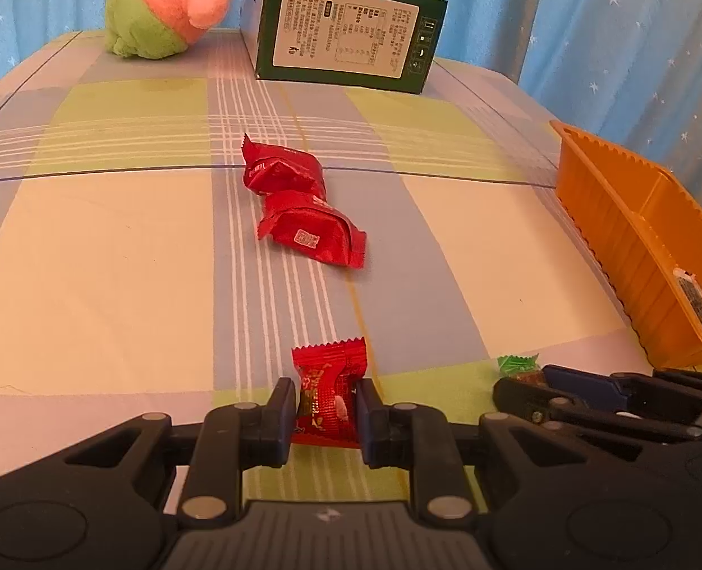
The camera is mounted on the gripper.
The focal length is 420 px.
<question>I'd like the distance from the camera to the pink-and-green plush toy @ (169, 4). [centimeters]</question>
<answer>about 34.7 cm</answer>
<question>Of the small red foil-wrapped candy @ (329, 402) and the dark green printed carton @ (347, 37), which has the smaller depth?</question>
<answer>the small red foil-wrapped candy</answer>
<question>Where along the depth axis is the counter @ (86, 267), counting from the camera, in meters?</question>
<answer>about 0.198 m</answer>
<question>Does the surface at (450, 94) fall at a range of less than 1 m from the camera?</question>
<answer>yes</answer>
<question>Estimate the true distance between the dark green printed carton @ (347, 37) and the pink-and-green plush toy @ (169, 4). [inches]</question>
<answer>about 7.9 in</answer>
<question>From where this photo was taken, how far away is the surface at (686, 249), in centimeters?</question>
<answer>about 35.9 cm</answer>
